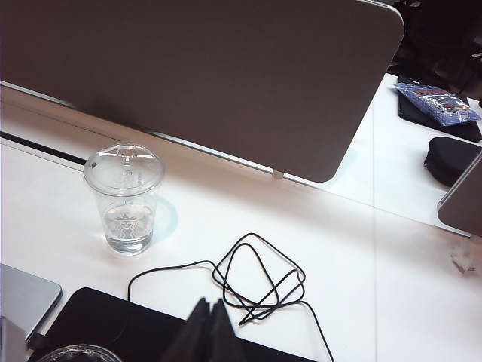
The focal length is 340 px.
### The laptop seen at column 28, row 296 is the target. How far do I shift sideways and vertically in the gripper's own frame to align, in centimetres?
left 25.8cm and down 25.6cm

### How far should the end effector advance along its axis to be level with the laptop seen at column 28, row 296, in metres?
0.214m

